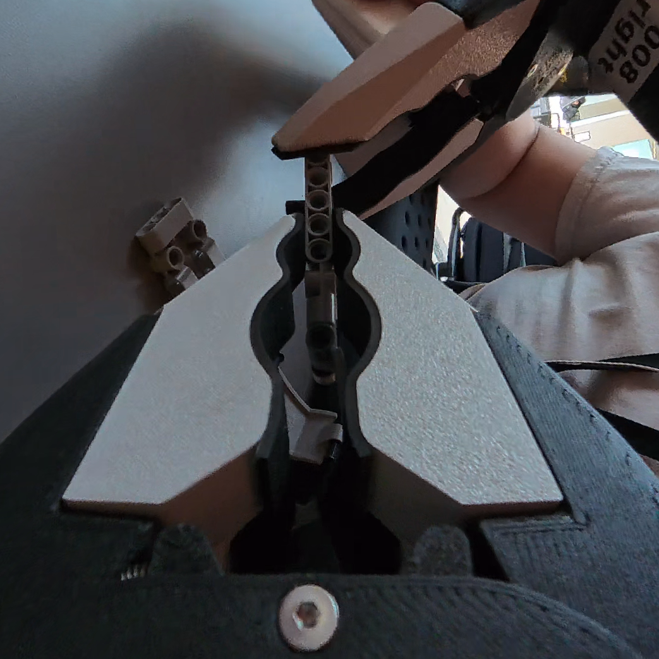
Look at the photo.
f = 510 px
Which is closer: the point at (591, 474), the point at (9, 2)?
The point at (591, 474)
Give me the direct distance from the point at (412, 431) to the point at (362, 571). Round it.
Roughly 17 centimeters
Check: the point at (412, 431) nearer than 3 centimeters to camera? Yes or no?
No
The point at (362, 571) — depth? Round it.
Roughly 23 centimeters
